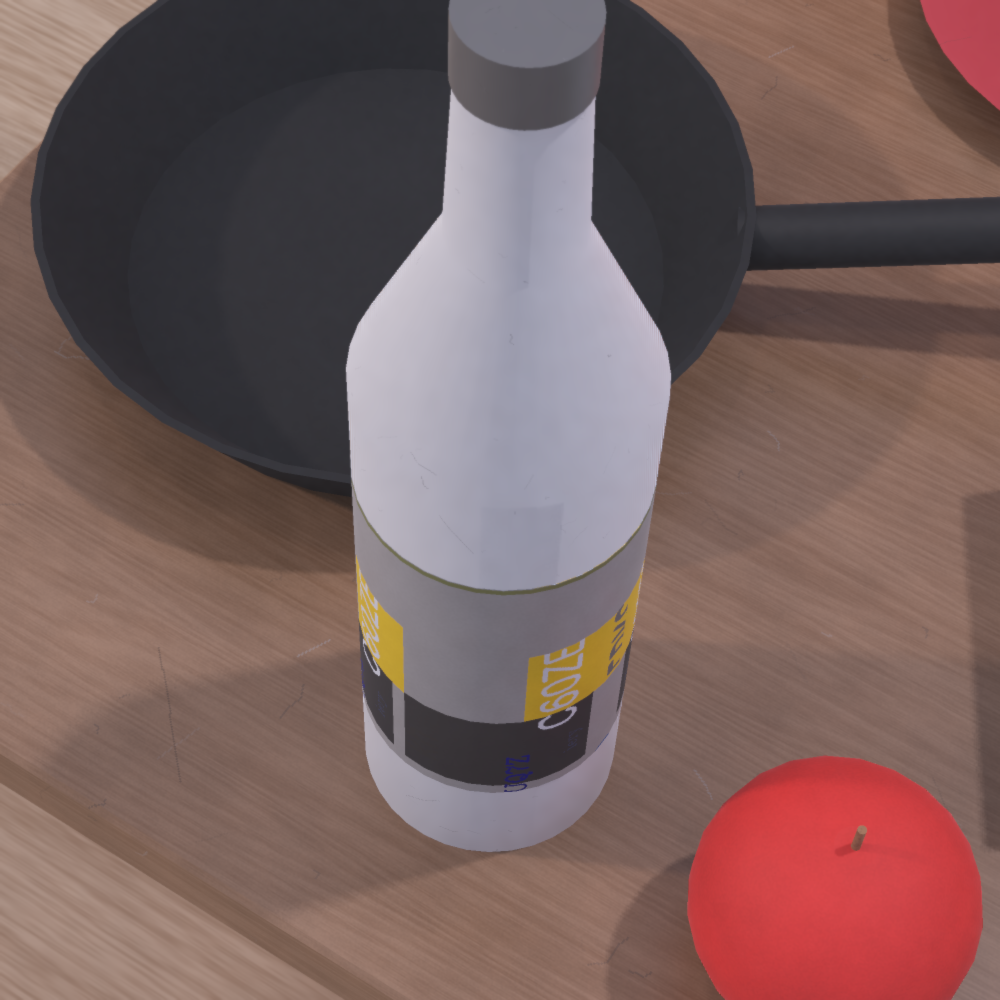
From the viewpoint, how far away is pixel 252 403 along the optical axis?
0.73 metres

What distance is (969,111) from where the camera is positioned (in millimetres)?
818

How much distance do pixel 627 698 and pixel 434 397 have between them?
21.9 cm

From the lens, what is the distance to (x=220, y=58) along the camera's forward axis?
0.79 metres

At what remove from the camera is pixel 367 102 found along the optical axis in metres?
0.81

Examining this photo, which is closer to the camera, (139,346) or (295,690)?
(295,690)

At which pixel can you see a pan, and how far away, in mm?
(329, 174), 787 mm

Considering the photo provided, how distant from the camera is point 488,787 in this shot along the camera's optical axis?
613mm

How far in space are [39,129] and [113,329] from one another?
1273mm

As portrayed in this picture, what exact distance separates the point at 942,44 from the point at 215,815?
0.39m

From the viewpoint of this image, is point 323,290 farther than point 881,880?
Yes

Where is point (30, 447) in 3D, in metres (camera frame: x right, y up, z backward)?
(-0.154, 0.017, -0.724)

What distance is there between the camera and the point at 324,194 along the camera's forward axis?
30.78 inches

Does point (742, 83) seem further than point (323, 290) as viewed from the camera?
Yes

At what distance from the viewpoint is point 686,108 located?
768mm

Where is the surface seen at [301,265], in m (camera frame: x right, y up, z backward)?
(-0.069, 0.081, -0.764)

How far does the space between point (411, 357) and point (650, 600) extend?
233 millimetres

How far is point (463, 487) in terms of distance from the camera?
49.2cm
